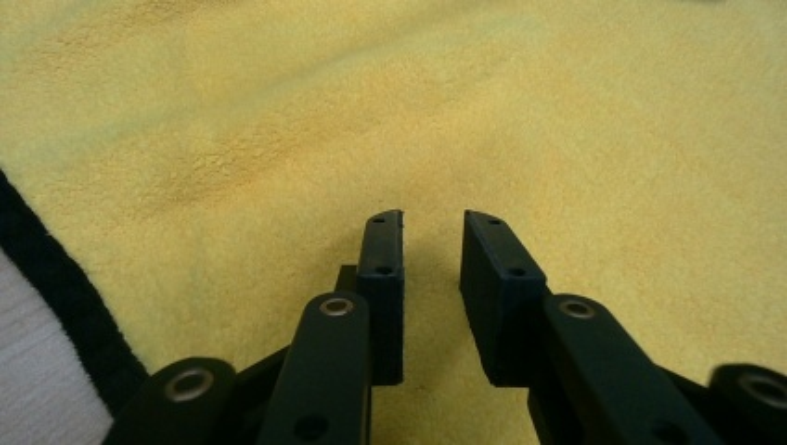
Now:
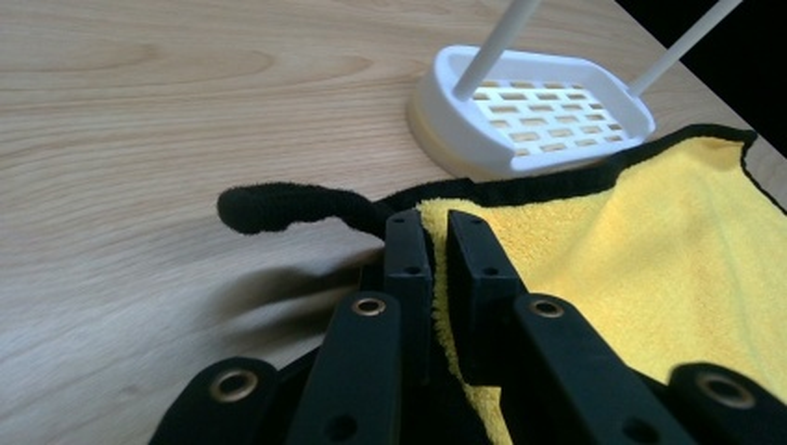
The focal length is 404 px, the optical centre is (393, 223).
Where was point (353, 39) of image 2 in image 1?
out of view
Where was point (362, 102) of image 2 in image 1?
out of view
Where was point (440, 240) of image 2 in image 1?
moved
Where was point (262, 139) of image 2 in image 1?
out of view
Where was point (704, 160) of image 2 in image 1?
out of view
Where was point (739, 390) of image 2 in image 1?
on the gripper
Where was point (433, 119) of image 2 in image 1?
out of view
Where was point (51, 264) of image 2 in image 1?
out of view
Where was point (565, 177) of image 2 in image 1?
out of view
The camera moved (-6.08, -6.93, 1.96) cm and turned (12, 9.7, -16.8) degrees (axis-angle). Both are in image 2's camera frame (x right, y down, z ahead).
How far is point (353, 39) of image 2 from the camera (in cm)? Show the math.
In image 1: out of view, so can't triangulate
Depth by eye ≈ 20.3 cm
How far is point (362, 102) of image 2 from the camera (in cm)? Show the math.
In image 1: out of view, so can't triangulate
Depth by eye ≈ 17.7 cm
